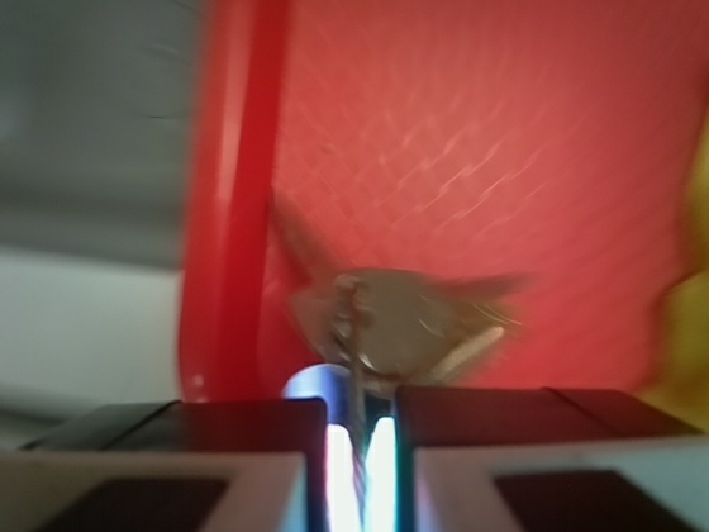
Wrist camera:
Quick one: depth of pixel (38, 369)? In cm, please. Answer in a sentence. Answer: The depth of pixel (38, 369) is 14.3cm.
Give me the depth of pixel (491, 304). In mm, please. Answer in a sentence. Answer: Along the camera's viewing axis, pixel (491, 304) is 140mm out.
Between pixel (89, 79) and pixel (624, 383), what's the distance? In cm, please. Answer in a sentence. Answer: Pixel (89, 79) and pixel (624, 383) are 21.4cm apart.
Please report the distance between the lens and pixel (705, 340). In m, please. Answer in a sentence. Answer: Pixel (705, 340) sits 0.119m from the camera.
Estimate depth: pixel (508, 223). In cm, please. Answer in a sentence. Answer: Pixel (508, 223) sits 13.9cm from the camera.
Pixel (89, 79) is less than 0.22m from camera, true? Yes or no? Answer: Yes
